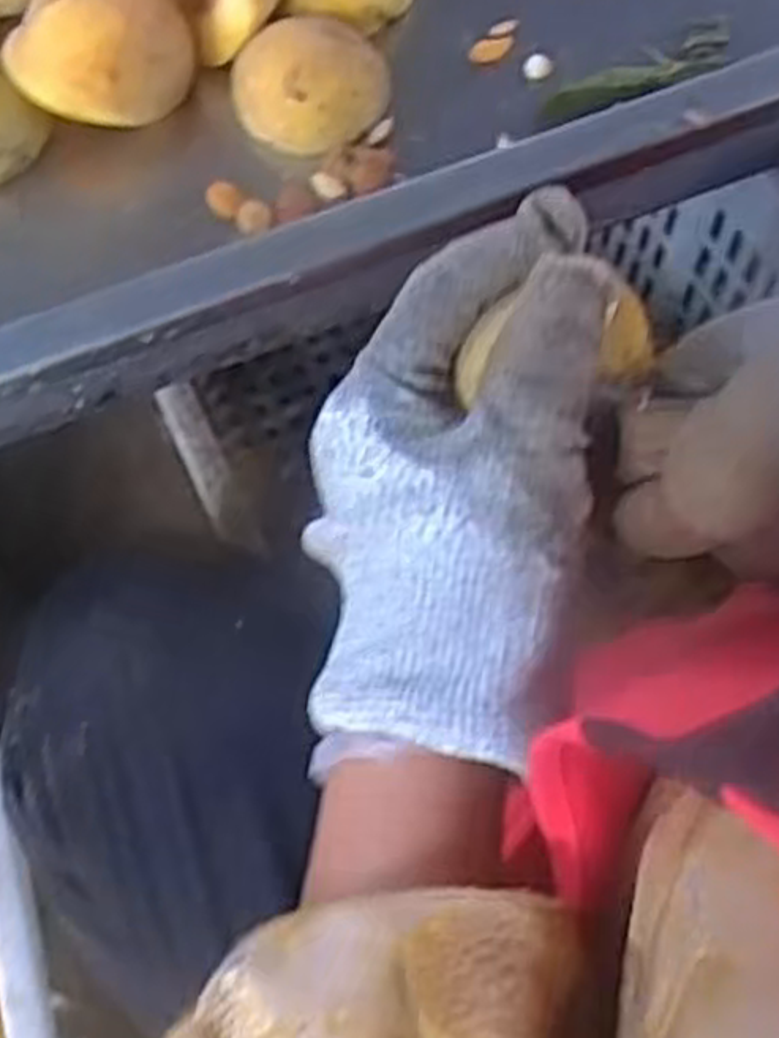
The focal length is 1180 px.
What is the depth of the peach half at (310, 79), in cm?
49.4
